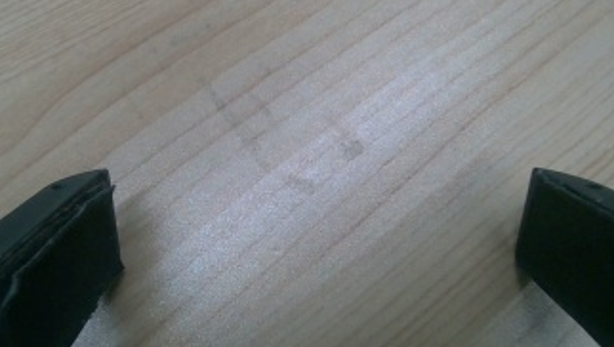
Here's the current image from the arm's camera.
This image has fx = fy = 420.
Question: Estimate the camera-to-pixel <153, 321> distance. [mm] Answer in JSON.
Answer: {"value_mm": 93}

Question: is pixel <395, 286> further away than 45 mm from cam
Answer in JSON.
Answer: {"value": true}

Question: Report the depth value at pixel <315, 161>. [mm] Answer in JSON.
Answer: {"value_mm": 107}

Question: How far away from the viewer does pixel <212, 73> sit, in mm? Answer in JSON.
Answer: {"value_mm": 112}

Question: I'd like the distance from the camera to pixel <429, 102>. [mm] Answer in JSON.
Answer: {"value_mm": 114}

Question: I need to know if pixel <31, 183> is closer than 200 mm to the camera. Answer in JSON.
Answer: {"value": true}

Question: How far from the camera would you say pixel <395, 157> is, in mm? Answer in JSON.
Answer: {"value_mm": 109}

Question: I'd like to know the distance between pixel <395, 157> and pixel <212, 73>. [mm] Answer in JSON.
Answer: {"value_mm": 54}

